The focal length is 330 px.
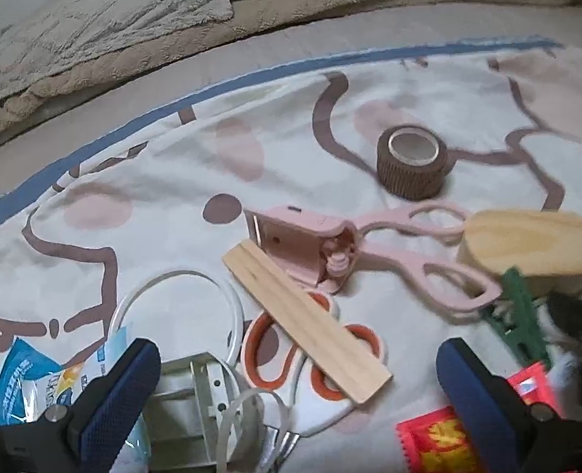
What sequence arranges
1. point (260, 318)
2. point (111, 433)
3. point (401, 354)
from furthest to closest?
point (260, 318)
point (401, 354)
point (111, 433)

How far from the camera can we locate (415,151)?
172 millimetres

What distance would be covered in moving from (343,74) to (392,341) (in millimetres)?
174

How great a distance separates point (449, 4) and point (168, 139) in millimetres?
605

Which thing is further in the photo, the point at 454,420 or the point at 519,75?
the point at 519,75

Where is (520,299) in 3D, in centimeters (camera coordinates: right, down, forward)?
(10.0, 2.7, 11.7)

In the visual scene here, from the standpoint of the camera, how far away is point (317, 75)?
21.1cm

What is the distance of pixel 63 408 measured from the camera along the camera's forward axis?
0.063 m

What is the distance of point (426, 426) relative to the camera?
10.6 centimetres

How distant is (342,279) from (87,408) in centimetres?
12.0

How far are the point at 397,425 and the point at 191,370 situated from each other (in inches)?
3.41

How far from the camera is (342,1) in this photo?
46.7 cm

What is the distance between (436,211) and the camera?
0.555ft

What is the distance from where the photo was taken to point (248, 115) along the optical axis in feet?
0.679

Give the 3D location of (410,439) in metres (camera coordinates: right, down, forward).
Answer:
(0.046, 0.078, 0.105)

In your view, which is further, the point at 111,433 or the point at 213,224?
the point at 213,224

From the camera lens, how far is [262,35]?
471 mm

